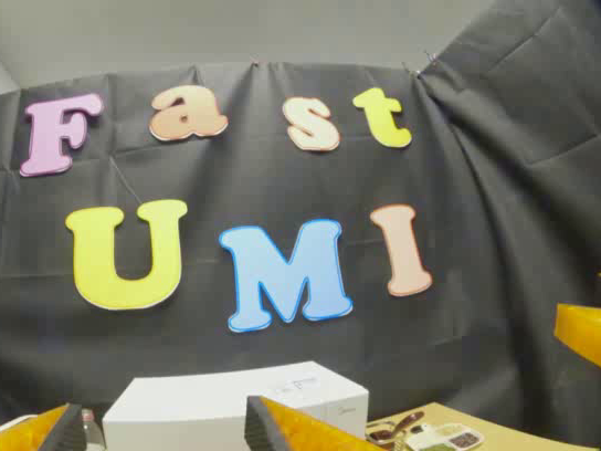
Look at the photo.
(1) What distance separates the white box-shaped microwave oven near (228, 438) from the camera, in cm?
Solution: 46.1 cm
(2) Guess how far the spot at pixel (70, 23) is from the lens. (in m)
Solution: 1.695 m
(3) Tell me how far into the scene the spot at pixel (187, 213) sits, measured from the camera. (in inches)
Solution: 38.6 in
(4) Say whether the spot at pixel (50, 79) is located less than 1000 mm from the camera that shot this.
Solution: no
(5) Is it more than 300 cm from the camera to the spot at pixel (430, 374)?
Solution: no
